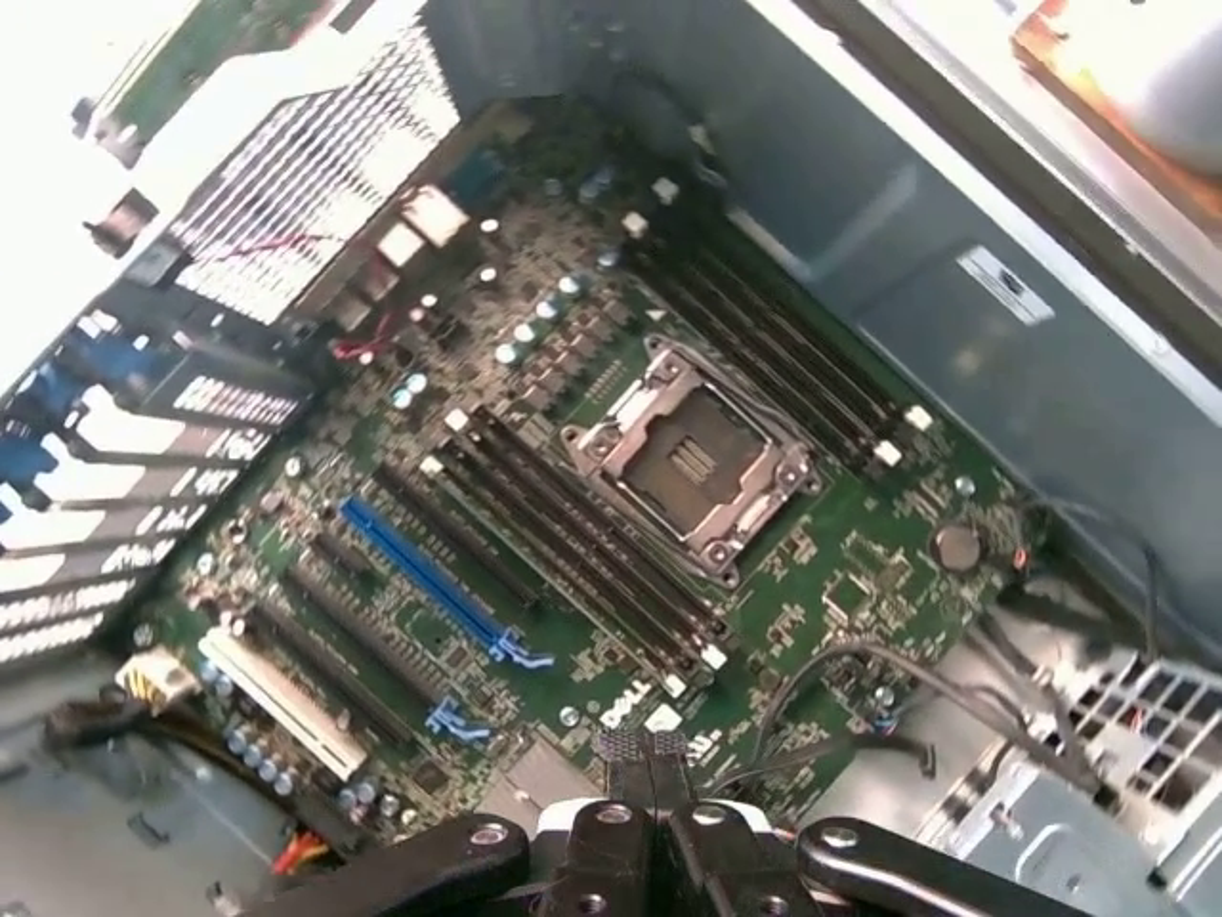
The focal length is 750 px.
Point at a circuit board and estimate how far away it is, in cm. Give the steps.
Pixel: (531, 354)
Edge pixels: (398, 834), (780, 274)
Apparent size = sqrt((780 - 398)**2 + (834 - 274)**2) = 678 px
Actual size ~ 30.8 cm
Distance from the camera = focal length * actual size / apparent size = 750 * 30.8 / 678 = 34.1 cm
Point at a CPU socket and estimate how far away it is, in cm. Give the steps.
Pixel: (701, 463)
Edge pixels: (620, 398), (769, 520)
Apparent size = sqrt((769 - 620)**2 + (520 - 398)**2) = 193 px
Actual size ~ 8.6 cm
Distance from the camera = focal length * actual size / apparent size = 750 * 8.6 / 193 = 33.4 cm
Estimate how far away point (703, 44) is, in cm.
24.8
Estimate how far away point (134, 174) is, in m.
0.190
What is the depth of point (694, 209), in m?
0.344
